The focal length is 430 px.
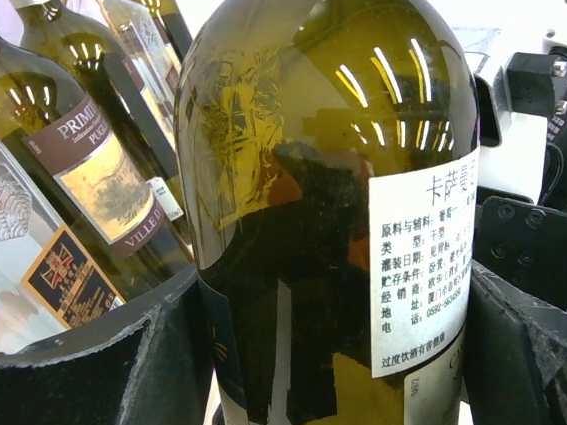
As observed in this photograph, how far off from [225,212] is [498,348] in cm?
6.9

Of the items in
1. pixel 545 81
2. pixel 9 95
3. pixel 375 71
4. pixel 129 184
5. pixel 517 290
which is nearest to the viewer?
pixel 375 71

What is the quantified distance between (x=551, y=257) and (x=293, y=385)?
10.9cm

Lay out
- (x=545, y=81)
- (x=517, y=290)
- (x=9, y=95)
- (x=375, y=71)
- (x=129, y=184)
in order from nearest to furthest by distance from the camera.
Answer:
(x=375, y=71) < (x=517, y=290) < (x=545, y=81) < (x=9, y=95) < (x=129, y=184)

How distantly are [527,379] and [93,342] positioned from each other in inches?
3.22

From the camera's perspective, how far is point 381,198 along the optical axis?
7.7 cm

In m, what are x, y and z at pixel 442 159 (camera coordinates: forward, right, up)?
(0.079, 0.030, 0.010)

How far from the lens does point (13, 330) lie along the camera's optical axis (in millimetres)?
222

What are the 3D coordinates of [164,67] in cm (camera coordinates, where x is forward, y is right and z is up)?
(43.6, -11.4, 14.1)

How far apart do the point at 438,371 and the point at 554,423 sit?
2.7cm

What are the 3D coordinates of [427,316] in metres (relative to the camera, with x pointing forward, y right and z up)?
(0.087, 0.030, -0.022)

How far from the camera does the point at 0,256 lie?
0.211 metres

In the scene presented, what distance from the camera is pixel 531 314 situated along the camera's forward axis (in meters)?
0.086

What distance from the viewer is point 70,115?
279mm

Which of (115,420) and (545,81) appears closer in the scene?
(115,420)

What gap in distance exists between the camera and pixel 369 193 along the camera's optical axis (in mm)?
77

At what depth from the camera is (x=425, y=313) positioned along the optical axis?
0.087 m

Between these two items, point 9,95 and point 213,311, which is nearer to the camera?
point 213,311

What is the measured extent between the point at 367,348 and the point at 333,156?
40mm

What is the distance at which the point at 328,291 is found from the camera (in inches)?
3.29

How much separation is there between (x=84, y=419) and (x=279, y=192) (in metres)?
0.047

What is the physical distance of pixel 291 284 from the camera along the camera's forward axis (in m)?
0.086

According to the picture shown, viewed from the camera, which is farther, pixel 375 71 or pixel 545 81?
pixel 545 81
